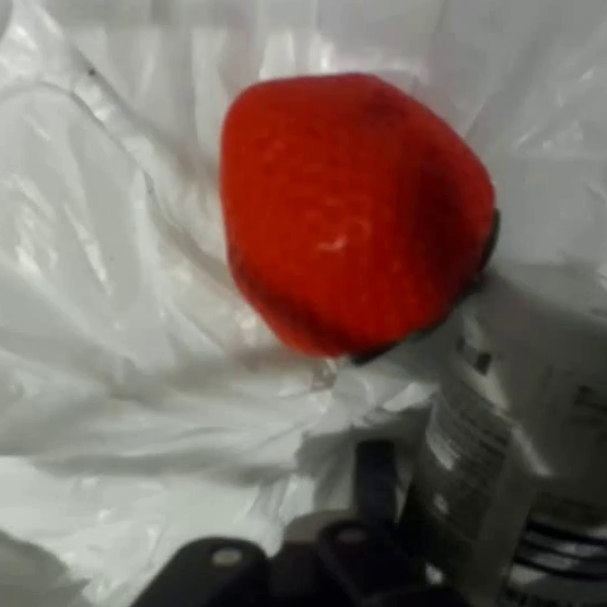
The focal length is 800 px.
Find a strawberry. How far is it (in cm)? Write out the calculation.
Location: (355, 181)
Opposite edges: (348, 74), (368, 353)
Size in pixels = sqrt((368 - 348)**2 + (353 - 74)**2) = 280 px
True size ~ 4.4 cm
Depth = focal length * true size / size in pixels = 800 * 4.4 / 280 = 12.6 cm
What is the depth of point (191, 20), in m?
0.141
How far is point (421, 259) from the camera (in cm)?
12.5
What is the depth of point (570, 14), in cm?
14.2
